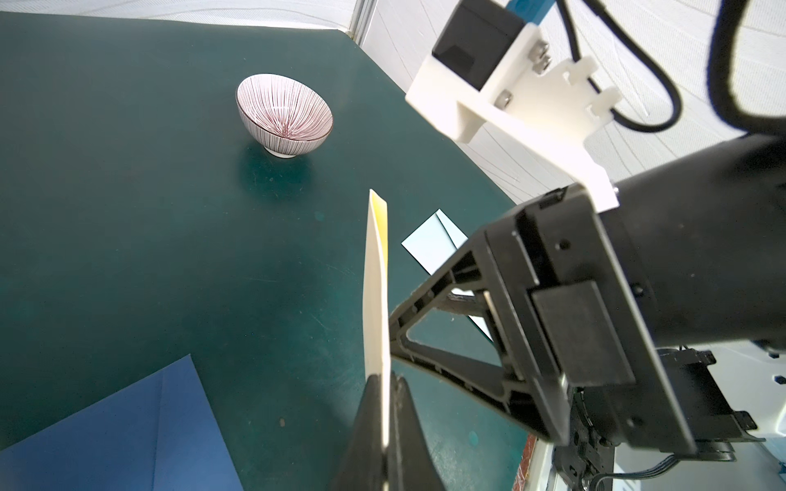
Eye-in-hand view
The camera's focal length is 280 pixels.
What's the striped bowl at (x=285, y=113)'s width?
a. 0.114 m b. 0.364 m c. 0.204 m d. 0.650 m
a.
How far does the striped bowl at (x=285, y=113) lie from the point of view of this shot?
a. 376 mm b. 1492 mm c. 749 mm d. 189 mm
a.
